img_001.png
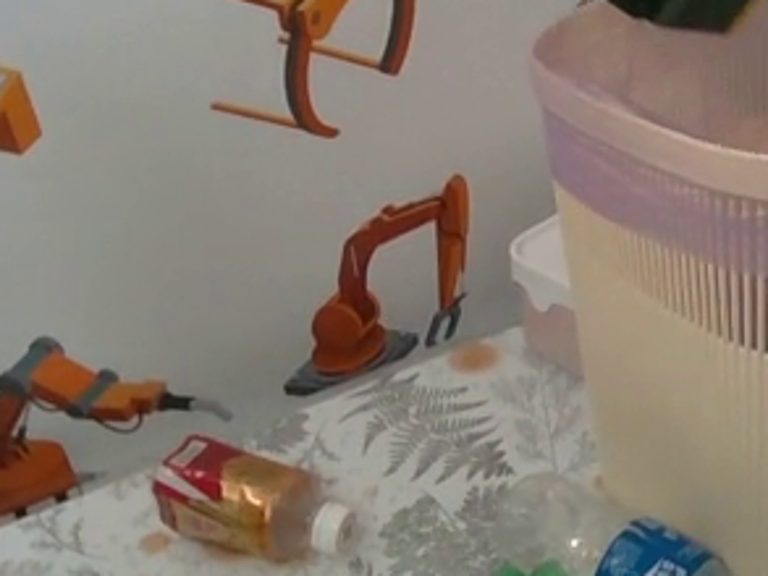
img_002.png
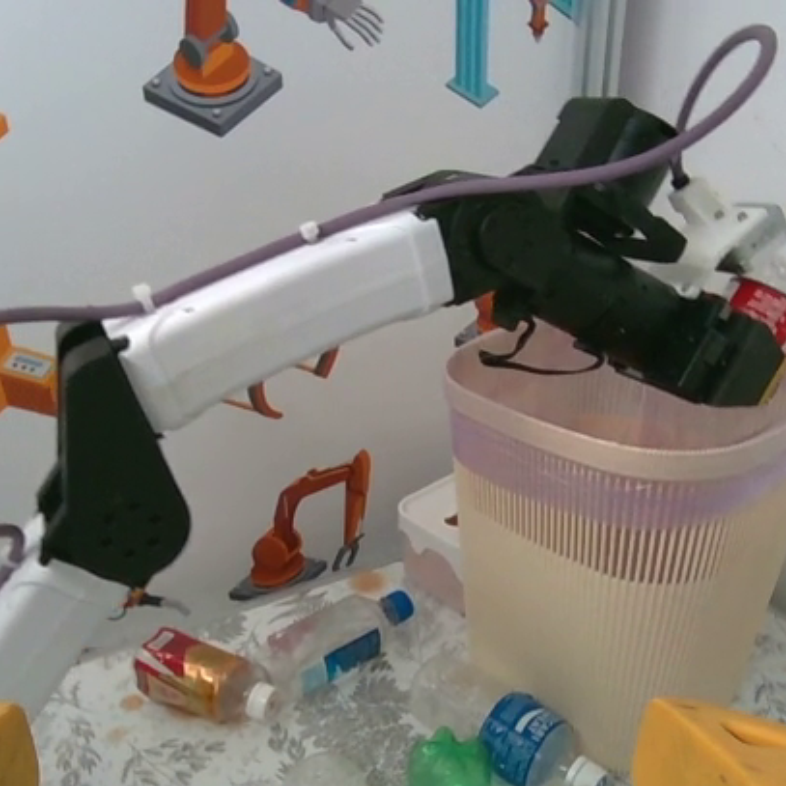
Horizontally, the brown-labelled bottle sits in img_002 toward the left.
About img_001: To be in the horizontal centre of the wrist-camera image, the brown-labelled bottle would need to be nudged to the right.
